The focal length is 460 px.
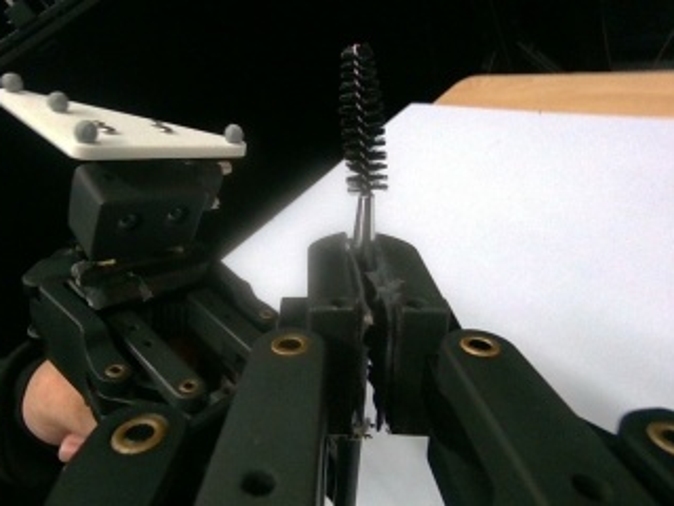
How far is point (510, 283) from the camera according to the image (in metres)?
0.324

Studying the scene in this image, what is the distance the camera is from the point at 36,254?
949 mm

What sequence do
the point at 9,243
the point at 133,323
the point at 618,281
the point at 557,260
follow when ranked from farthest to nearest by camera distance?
the point at 9,243, the point at 557,260, the point at 618,281, the point at 133,323

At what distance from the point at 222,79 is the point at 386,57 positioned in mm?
482

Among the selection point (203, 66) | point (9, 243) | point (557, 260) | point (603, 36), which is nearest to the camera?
point (557, 260)

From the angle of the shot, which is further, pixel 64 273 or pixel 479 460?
pixel 64 273

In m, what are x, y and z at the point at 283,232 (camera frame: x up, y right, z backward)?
(0.023, -0.063, -0.532)

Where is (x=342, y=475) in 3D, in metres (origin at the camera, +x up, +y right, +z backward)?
(-0.050, 0.001, -0.102)

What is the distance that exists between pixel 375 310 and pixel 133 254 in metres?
0.134

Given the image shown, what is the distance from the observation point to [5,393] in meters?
0.223

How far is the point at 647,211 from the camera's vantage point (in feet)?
1.030

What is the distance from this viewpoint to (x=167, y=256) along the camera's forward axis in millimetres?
192

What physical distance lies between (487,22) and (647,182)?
120.5 cm

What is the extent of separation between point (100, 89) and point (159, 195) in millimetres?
919

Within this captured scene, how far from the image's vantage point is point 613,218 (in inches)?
12.72

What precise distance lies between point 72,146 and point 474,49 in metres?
1.509

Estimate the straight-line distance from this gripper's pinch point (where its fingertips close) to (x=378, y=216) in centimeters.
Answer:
35.5

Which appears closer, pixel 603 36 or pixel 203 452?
pixel 203 452

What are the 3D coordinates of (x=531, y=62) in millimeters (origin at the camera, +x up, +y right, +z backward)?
(571, 581, -1395)

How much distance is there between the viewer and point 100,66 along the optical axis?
0.915m

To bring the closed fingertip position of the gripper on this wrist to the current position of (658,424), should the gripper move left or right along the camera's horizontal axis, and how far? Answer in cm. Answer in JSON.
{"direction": "right", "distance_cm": 3.7}

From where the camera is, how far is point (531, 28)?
1.394m

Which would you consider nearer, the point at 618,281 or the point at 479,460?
the point at 479,460

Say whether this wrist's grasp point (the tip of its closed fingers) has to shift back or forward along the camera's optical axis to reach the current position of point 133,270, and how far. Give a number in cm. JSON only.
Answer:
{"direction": "forward", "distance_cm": 6.4}

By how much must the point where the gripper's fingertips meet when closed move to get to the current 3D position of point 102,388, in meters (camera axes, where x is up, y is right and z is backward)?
(-0.033, -0.072, -0.017)

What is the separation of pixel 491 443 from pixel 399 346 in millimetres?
25

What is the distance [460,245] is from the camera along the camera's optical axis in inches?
14.82
